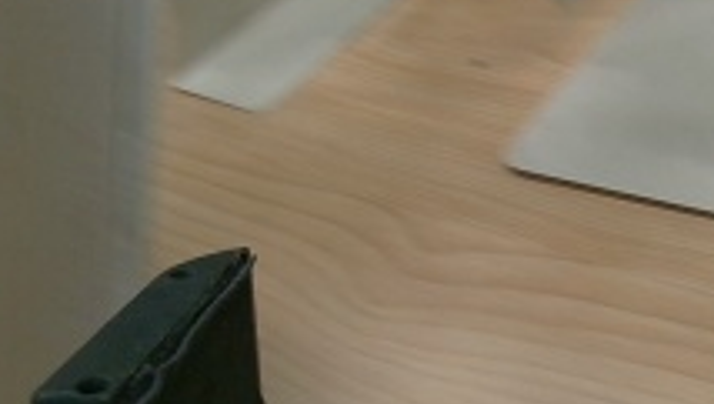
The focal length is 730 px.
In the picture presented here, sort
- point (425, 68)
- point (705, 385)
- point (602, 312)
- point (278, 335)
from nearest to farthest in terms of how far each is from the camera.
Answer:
point (705, 385) → point (602, 312) → point (278, 335) → point (425, 68)

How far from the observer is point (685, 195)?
0.204 meters

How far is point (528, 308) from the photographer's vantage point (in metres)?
0.203

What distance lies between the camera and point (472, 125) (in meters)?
0.278

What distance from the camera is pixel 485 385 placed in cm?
19.0

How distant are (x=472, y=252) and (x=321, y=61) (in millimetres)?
172

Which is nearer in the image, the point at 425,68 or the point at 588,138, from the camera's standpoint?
the point at 588,138

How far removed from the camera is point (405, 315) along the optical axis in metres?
0.221

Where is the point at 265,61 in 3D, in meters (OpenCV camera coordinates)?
(-0.046, -0.073, 0.394)

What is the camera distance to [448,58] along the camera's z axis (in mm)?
322

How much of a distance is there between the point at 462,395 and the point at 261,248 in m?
0.112

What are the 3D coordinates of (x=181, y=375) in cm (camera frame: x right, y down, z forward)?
(-1.7, 1.8, 7.5)

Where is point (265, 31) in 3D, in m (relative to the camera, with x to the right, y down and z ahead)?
(-0.049, -0.095, 0.422)

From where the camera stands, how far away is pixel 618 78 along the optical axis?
25.7cm

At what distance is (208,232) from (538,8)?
173mm

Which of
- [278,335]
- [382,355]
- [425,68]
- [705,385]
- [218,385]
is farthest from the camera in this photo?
[425,68]

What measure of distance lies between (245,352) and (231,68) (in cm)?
32.6

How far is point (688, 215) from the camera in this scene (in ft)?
0.659

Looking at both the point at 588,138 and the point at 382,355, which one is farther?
the point at 588,138

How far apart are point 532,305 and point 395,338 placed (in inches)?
1.67

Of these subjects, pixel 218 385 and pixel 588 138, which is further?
pixel 588 138

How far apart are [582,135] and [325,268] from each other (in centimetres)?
10.0

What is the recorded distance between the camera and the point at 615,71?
0.261 m
